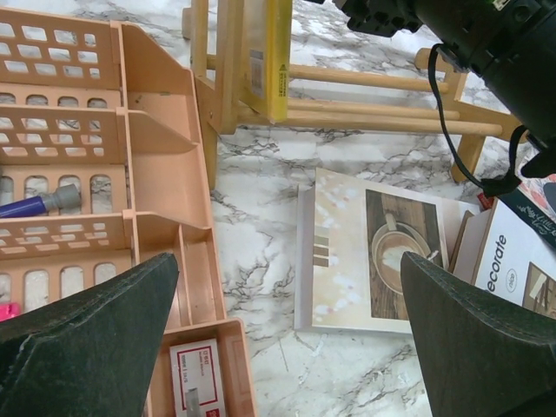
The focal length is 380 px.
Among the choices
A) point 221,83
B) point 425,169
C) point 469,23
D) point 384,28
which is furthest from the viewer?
point 425,169

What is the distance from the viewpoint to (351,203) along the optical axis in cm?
37.8

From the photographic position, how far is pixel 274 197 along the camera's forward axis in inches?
15.76

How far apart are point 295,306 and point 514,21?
28.7 centimetres

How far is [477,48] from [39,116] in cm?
27.6

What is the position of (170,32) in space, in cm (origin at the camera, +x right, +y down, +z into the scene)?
(-11.9, -19.7, 43.2)

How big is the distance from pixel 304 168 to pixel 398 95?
20.5 centimetres

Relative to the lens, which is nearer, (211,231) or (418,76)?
(211,231)

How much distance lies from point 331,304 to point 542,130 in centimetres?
22.6

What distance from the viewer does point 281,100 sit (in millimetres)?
257

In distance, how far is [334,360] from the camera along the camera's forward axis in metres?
0.358

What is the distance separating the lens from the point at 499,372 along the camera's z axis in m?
0.072

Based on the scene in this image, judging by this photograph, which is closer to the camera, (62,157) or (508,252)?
(62,157)

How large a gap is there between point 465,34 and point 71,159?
1.023ft

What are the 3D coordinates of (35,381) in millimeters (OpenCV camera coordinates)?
(-45, 33, 73)

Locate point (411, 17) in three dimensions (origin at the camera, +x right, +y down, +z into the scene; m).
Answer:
(0.069, -0.099, 0.190)

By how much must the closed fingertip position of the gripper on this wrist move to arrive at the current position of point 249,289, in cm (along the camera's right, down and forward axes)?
(-3.0, 5.6, 20.7)

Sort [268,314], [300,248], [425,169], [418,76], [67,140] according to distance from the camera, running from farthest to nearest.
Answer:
1. [418,76]
2. [425,169]
3. [300,248]
4. [268,314]
5. [67,140]

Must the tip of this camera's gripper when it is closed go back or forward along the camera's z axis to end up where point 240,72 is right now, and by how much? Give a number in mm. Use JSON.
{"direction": "forward", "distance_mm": 120}

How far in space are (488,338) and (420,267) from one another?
0.153ft

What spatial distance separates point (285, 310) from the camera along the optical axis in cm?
36.0

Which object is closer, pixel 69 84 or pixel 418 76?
pixel 69 84

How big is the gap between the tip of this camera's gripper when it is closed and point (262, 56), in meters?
0.154

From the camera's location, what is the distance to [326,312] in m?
0.327

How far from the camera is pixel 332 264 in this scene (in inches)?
13.59

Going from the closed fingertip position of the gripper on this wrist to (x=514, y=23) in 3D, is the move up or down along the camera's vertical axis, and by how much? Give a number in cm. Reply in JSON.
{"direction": "up", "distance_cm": 9.1}

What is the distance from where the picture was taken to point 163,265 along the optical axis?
13.6 centimetres
